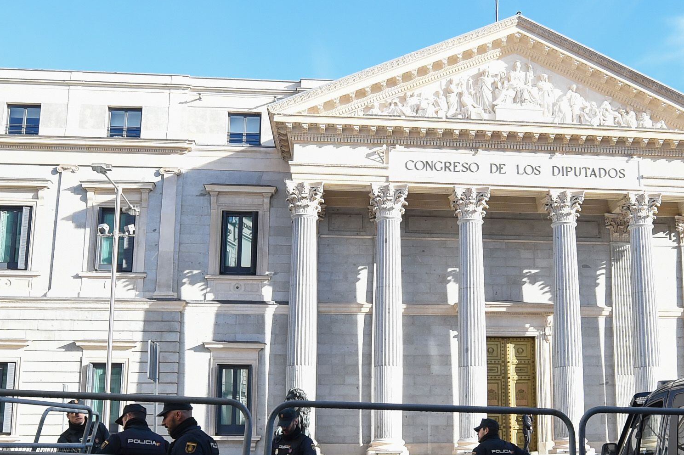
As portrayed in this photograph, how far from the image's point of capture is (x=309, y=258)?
2778 cm

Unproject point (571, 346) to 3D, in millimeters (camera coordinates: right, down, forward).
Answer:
(7077, 3640, 25919)

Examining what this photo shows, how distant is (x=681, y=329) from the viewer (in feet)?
93.4

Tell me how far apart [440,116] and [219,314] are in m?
9.69

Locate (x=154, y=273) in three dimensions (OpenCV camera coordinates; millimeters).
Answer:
(-5978, 1619, 30183)

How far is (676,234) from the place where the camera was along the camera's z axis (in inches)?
1146

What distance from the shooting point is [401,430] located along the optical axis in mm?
26544

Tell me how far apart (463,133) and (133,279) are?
11811mm

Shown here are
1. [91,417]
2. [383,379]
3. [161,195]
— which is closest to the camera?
[91,417]

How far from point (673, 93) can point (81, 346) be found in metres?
21.0

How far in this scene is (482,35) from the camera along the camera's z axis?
2901 cm

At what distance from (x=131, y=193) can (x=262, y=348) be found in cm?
685

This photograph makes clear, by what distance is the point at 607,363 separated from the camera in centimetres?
2860

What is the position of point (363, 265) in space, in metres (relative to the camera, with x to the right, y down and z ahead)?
(0.80, 1.33, 30.09)

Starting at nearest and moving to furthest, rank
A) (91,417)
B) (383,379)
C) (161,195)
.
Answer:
(91,417)
(383,379)
(161,195)

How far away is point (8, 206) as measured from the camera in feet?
104

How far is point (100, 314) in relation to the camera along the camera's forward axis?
29832 mm

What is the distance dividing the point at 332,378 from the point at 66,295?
29.2ft

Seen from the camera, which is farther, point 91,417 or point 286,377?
point 286,377

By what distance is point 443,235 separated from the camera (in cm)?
3024

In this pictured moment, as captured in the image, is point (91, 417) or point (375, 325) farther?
point (375, 325)

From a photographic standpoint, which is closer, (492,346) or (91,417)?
(91,417)

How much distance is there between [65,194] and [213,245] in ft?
17.0
